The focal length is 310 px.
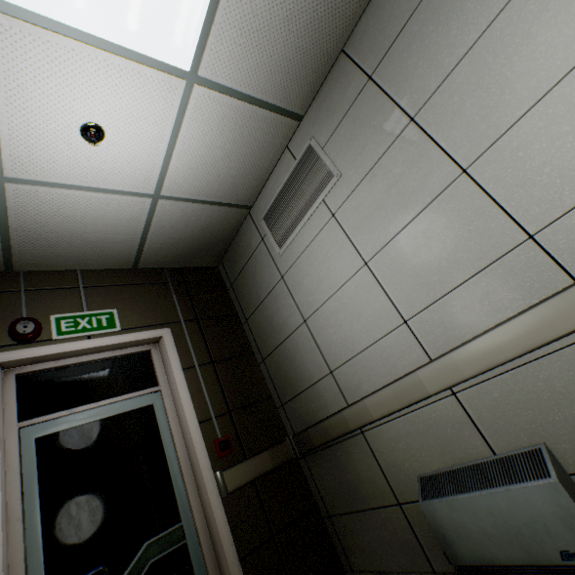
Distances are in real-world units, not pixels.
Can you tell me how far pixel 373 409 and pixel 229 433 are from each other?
1315mm

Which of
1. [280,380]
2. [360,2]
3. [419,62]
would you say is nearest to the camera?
[419,62]

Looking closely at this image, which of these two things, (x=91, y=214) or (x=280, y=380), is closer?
(x=91, y=214)

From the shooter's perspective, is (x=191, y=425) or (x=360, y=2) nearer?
(x=360, y=2)

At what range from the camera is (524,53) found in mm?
1505

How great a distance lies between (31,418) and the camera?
227cm

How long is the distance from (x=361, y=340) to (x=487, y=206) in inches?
46.1

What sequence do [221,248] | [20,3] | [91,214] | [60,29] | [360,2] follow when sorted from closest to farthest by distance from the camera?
[20,3] < [60,29] < [360,2] < [91,214] < [221,248]

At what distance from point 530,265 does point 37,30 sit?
8.82ft

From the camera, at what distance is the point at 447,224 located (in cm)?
182

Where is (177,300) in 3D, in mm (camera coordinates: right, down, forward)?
(-1185, 134, 3312)

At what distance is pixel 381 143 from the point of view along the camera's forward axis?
2.10 m

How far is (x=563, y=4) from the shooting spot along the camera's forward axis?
139 cm

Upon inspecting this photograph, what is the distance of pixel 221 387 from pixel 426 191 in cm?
239

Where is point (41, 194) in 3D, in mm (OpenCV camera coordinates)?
(-1761, -663, 2172)

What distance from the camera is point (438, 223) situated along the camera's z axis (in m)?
1.86

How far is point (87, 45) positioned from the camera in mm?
1621

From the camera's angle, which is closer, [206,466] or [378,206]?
[378,206]

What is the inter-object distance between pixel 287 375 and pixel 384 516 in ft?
4.22

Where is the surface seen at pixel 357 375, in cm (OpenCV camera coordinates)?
(53, 66, 239)

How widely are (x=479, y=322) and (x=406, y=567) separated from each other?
5.88ft

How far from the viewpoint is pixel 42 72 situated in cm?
163

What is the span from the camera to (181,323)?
10.4ft
